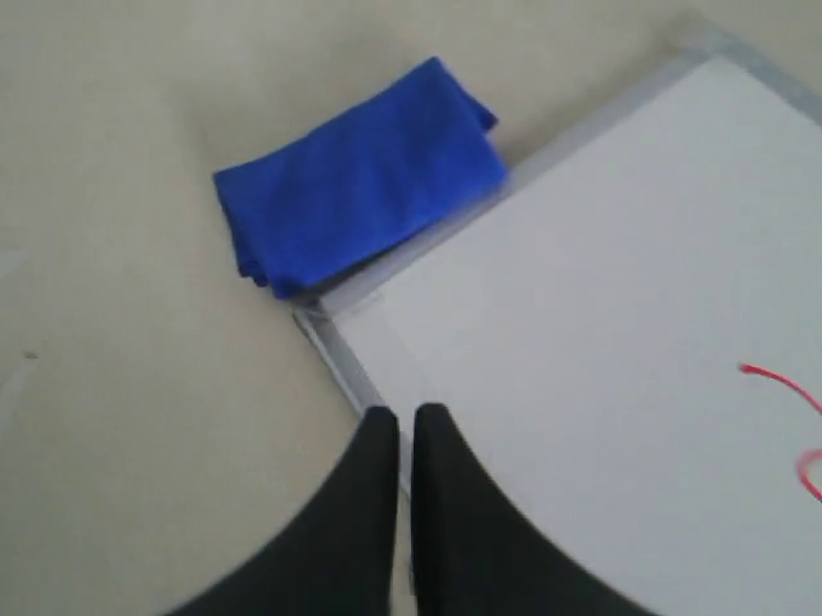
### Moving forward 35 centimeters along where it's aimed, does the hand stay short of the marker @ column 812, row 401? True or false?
False.

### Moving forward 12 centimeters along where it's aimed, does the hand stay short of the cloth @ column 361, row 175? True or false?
True.

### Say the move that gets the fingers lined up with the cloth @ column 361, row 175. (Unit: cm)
2 centimeters to the left, 1 centimeter up.

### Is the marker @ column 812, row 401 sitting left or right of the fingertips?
Right.

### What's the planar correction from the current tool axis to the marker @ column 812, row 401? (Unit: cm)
Shift 18 centimeters to the right and 8 centimeters down.

